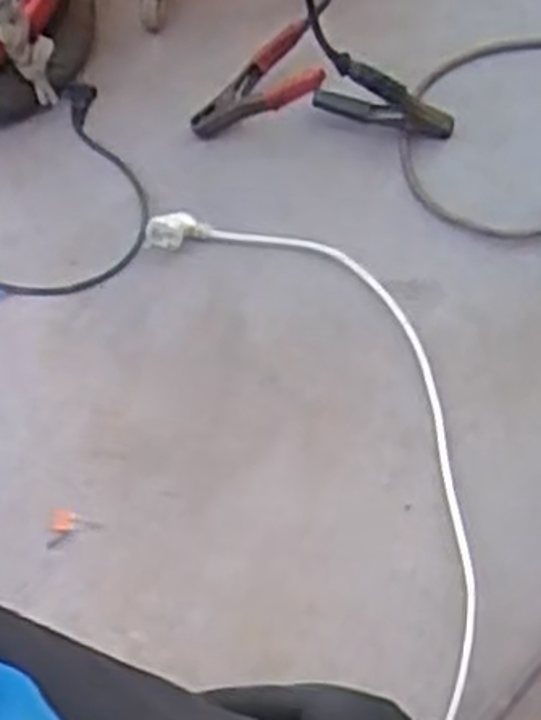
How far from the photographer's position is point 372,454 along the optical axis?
1015 millimetres

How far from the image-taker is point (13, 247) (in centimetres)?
109.8

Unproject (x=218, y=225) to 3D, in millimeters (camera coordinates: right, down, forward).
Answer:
(-50, -131, 1099)

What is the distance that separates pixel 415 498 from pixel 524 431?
0.127 meters

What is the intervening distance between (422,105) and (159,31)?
0.297 meters

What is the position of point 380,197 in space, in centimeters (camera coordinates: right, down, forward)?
(10.9, -15.9, 110.4)

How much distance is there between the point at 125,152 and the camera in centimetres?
115.4

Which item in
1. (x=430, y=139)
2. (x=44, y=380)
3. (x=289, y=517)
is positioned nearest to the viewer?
(x=289, y=517)

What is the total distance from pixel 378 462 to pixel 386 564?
11.8cm

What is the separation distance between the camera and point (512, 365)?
1.049 m

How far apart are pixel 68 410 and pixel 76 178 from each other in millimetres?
254

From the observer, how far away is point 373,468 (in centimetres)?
100.6

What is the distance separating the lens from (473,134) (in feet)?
3.804

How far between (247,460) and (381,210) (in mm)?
299

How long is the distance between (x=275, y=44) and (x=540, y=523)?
1.757ft

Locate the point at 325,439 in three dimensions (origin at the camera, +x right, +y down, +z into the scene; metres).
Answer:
(0.051, 0.074, 1.025)

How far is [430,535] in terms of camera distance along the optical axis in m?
0.953

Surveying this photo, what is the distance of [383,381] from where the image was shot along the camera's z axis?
1046mm

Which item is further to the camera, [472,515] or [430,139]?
[430,139]

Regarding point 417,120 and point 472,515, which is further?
point 417,120

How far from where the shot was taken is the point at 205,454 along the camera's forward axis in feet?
3.226

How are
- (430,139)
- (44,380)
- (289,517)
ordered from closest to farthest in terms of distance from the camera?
(289,517), (44,380), (430,139)

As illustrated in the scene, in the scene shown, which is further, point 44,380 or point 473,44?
point 473,44
